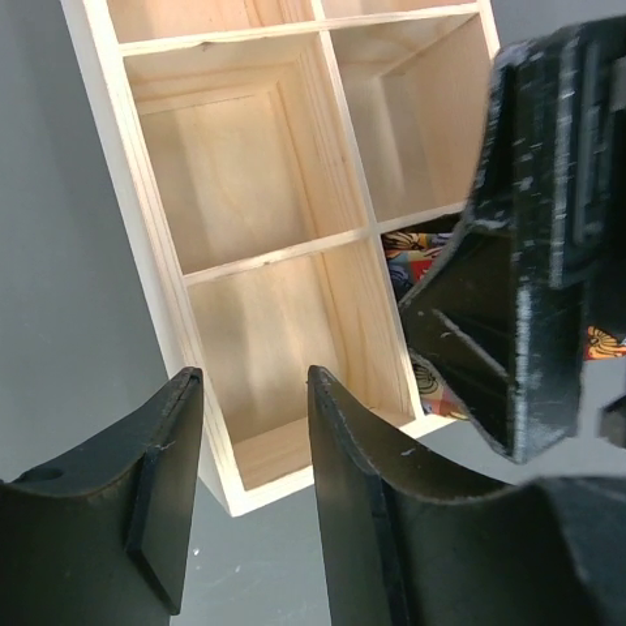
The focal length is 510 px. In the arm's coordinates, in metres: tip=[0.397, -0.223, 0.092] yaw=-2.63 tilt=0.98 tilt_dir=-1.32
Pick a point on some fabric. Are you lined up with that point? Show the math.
Fabric: at (410, 251)
Where the gripper would land if it went straight down: (197, 369)
Error right in the image ~ 0.062 m
Error up in the image ~ 0.043 m
Image right, in the arm's axes = (cos(yaw), sin(yaw)) = (cos(-2.63), sin(-2.63)) = (-0.872, -0.490)
Image up, in the arm's axes = (-sin(yaw), cos(yaw)) = (0.490, -0.872)
Move = error right * image right + error up * image up = 0.062 * (-0.872, -0.490) + 0.043 * (0.490, -0.872) = (-0.033, -0.068) m
Goal = tip + move = (0.397, -0.223) + (-0.033, -0.068) = (0.364, -0.291) m
Distance to move = sqrt((-0.033)**2 + (-0.068)**2) = 0.076 m
Lined up (within 0.02 m)? 0.076 >= 0.02, so no
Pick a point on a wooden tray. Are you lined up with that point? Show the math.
Wooden tray: at (277, 133)
Where the gripper would land if it went straight down: (197, 369)
Error right in the image ~ 0.034 m
Error up in the image ~ 0.104 m
Image right, in the arm's axes = (cos(yaw), sin(yaw)) = (cos(-2.63), sin(-2.63)) = (-0.872, -0.490)
Image up, in the arm's axes = (-sin(yaw), cos(yaw)) = (0.490, -0.872)
Move = error right * image right + error up * image up = 0.034 * (-0.872, -0.490) + 0.104 * (0.490, -0.872) = (0.021, -0.107) m
Goal = tip + move = (0.397, -0.223) + (0.021, -0.107) = (0.418, -0.330) m
Distance to move = sqrt(0.021**2 + (-0.107)**2) = 0.109 m
Lined up (within 0.02 m)? 0.109 >= 0.02, so no
